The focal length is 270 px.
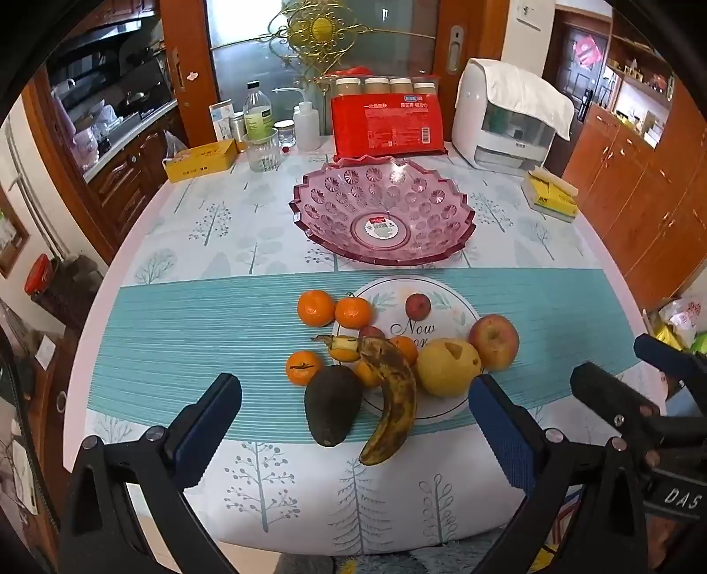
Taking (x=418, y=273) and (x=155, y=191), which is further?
(x=155, y=191)

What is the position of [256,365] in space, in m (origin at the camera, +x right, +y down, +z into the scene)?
(-0.116, 0.080, 0.308)

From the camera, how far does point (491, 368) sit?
10.97 inches

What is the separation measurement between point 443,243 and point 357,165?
0.736 feet

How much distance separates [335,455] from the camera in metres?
0.254

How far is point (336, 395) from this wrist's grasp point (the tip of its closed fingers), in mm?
126

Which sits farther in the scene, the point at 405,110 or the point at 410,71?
the point at 410,71

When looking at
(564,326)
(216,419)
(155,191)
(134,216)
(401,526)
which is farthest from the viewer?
(155,191)

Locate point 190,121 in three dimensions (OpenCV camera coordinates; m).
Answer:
(-0.487, -0.537, 0.582)

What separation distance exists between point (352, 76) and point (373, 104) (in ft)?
0.287

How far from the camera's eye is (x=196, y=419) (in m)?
0.074

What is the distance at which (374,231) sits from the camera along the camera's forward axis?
0.434 metres

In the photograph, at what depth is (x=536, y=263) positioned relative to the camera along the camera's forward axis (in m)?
0.415

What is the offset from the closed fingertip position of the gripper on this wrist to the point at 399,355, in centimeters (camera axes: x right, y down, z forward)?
(4.7, 2.0, 13.2)

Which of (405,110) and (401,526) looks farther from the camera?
(405,110)

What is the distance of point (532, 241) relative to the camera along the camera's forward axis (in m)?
0.448

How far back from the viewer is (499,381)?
0.299m

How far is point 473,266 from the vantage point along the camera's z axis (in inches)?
15.88

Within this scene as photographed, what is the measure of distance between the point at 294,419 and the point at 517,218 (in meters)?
0.559

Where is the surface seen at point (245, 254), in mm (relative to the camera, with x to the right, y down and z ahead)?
(-170, -72, 408)

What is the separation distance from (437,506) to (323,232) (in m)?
0.384

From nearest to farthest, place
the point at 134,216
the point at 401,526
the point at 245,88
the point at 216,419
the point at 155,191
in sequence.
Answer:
1. the point at 216,419
2. the point at 401,526
3. the point at 245,88
4. the point at 134,216
5. the point at 155,191

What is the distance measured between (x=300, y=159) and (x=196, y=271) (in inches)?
14.80

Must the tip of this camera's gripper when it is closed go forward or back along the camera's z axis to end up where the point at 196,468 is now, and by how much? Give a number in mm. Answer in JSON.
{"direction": "back", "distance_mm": 64}

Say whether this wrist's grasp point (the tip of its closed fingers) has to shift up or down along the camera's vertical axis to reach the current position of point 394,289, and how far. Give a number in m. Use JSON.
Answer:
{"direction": "up", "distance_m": 0.049}

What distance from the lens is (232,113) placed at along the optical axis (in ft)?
1.886

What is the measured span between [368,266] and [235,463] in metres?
0.317
